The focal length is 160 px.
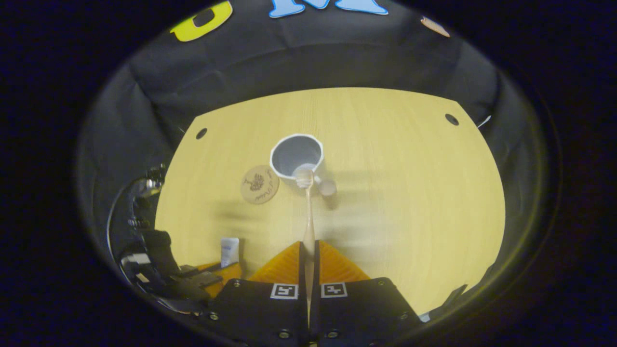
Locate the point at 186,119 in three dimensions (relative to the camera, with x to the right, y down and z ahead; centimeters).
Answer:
(-73.2, -38.9, 64.3)

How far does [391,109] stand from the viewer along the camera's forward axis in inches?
14.31

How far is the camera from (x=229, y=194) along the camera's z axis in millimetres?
337

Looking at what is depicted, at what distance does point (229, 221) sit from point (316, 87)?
0.550 m

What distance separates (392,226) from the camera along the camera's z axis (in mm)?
246

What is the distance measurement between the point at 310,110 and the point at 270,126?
0.410ft

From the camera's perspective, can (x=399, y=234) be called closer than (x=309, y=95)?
Yes

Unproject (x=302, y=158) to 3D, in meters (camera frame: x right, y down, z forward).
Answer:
(-0.013, -0.040, 0.285)

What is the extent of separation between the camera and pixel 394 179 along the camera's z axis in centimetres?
28.3

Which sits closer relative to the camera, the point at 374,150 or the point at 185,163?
the point at 374,150

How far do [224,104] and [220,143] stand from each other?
1.065ft

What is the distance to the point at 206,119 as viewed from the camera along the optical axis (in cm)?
50.8

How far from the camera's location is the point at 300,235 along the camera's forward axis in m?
0.273

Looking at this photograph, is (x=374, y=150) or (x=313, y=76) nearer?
(x=374, y=150)

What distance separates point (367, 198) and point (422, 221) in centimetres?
13.0

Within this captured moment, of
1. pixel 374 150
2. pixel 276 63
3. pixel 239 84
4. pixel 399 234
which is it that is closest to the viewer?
pixel 399 234

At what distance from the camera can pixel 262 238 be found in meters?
0.282

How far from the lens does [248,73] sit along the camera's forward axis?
16.54 inches

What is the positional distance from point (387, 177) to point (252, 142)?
1.143ft

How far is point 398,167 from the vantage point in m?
0.291

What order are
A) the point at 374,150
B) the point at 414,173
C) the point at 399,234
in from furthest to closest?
the point at 374,150
the point at 414,173
the point at 399,234

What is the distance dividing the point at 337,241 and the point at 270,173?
212mm

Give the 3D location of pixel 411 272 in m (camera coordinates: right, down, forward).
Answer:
(0.197, 0.208, 0.194)
